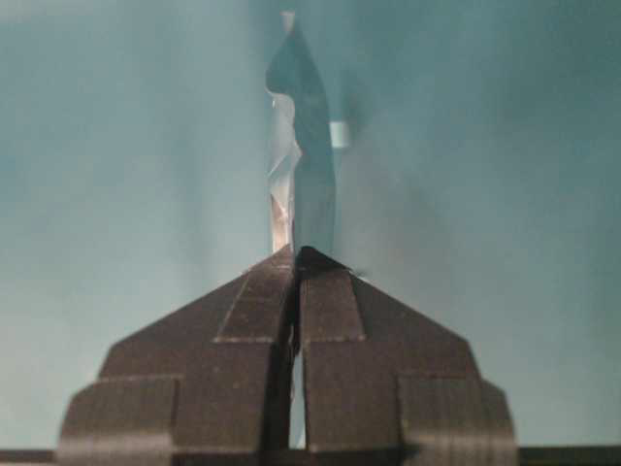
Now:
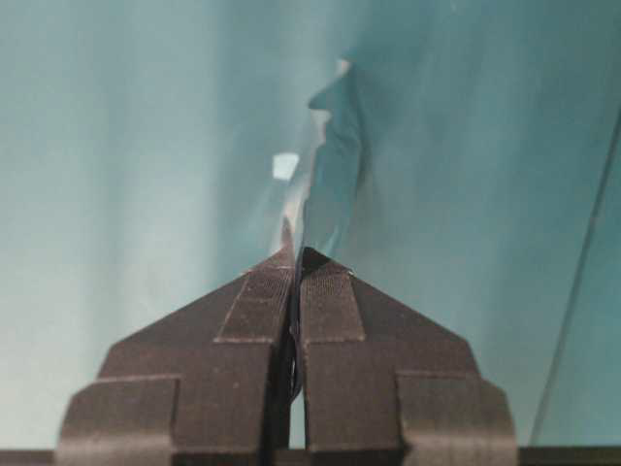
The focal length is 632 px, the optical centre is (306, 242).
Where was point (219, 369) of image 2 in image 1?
on the gripper
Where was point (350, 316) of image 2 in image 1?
on the gripper
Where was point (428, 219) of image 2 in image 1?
[475, 156]
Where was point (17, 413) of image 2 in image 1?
hidden
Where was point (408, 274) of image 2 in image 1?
[468, 214]
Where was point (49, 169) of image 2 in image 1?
[133, 179]
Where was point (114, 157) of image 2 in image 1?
[182, 157]
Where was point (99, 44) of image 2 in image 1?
[150, 62]
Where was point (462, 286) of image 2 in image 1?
[527, 217]
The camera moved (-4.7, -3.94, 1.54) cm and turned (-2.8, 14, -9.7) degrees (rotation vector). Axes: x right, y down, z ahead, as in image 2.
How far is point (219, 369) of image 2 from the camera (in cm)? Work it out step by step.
In image 1: it moves with the camera, so can't triangulate
Estimated depth ~ 8.3 cm
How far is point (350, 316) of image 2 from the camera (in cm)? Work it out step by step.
In image 1: it moves with the camera, so can't triangulate
Estimated depth ~ 10.1 cm
